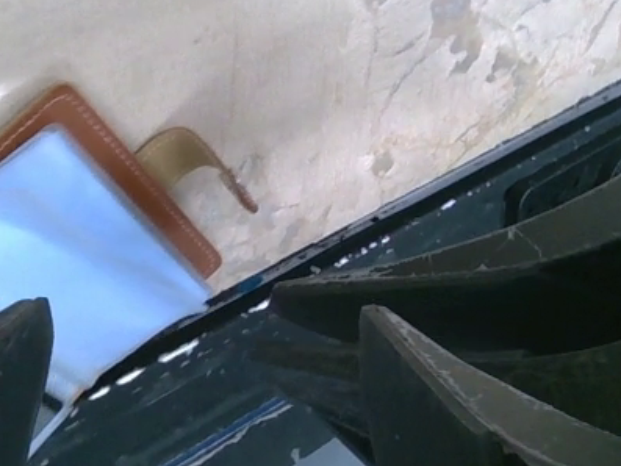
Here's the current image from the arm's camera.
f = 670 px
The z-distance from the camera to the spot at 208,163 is 10 inches.
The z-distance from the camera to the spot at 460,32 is 12 inches.
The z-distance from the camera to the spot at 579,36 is 15 inches.
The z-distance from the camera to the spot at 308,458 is 15 inches.
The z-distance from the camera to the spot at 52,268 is 8 inches.
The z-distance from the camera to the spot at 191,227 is 10 inches.
